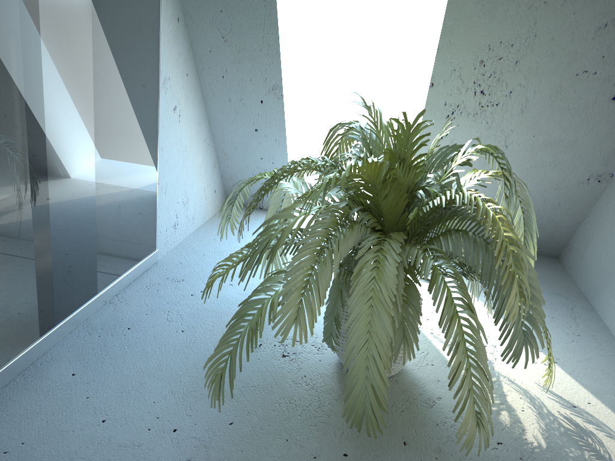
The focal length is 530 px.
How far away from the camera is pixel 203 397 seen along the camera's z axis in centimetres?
158

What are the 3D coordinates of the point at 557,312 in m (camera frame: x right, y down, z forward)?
(1.13, 0.37, 2.41)

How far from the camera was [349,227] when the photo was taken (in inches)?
57.0

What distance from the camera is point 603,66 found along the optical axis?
2.07 meters

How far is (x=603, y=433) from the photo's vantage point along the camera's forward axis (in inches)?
64.1

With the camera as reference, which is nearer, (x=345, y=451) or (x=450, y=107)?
(x=345, y=451)

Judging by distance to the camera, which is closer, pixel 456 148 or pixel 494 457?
pixel 494 457

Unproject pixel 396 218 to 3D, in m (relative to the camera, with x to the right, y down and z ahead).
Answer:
(0.27, -0.04, 1.60)

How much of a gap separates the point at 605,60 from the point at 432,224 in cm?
111

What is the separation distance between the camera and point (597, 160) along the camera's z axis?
8.06 ft

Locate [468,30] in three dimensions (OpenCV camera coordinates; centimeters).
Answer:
(63, -78, 207)

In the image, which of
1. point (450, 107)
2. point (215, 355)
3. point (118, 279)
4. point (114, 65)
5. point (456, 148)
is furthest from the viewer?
point (450, 107)

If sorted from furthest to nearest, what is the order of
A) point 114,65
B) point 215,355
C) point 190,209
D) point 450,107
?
point 190,209 > point 450,107 > point 114,65 > point 215,355

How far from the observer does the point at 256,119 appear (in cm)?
272

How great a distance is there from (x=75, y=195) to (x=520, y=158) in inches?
77.4

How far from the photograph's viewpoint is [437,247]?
1.48 metres

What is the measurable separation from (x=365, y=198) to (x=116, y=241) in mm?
1002

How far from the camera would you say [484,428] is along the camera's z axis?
1.28m

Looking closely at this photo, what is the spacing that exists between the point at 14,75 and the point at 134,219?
866 millimetres

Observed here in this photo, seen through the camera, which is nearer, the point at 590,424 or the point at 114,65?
the point at 590,424

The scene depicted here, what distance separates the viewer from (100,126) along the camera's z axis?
180cm

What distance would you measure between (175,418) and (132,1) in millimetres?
1400

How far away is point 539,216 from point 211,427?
7.04 ft
